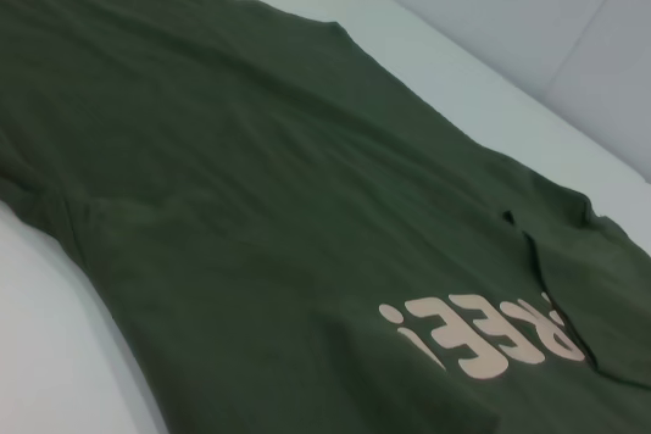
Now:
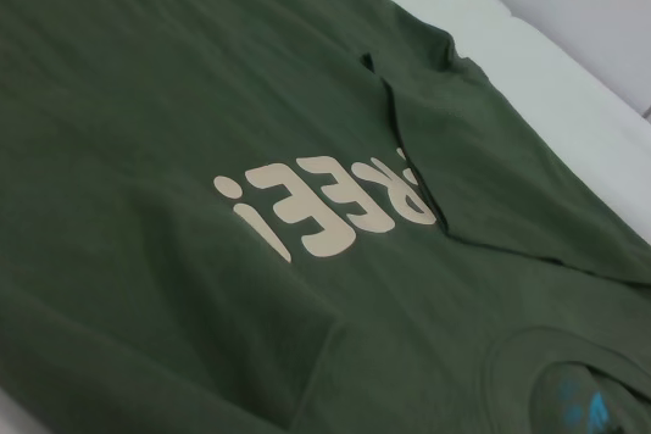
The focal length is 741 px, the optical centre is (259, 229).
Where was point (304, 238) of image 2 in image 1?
[460, 361]
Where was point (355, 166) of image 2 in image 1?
[503, 305]
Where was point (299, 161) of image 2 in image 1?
[451, 297]
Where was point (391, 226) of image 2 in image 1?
[542, 359]
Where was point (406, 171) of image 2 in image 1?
[552, 312]
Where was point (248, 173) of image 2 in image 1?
[407, 303]
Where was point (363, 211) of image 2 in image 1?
[514, 344]
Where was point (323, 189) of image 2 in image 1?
[475, 322]
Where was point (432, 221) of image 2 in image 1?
[580, 358]
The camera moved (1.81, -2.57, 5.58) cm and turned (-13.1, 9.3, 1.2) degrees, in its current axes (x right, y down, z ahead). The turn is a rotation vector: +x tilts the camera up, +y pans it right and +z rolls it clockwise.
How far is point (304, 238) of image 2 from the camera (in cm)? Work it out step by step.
In image 1: (460, 361)
Lens distortion: small
With the camera's turn undone = (460, 361) rotated by (13.1, -9.3, -1.2) degrees = (334, 186)
Shift in y = 186 - 238 = -52 px
Pixels from centre = 186 - 229 = -43 px
Depth = (focal length × move down - pixels from centre × move ahead) / shift = (741 × (-2.57) - (-43) × 5.58) / (-52) = (-1904.37 - (-239.94)) / (-52) = -1664.43 / (-52) = 32.0 cm
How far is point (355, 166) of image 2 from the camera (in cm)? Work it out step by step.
In image 1: (503, 305)
Lens distortion: small
With the camera's turn undone = (503, 305) rotated by (13.1, -9.3, -1.2) degrees = (375, 131)
Shift in y = 131 - 166 = -35 px
Pixels from centre = 131 - 229 = -98 px
Depth = (focal length × move down - pixels from centre × move ahead) / shift = (741 × (-2.57) - (-98) × 5.58) / (-35) = (-1904.37 - (-546.84)) / (-35) = -1357.53 / (-35) = 38.8 cm
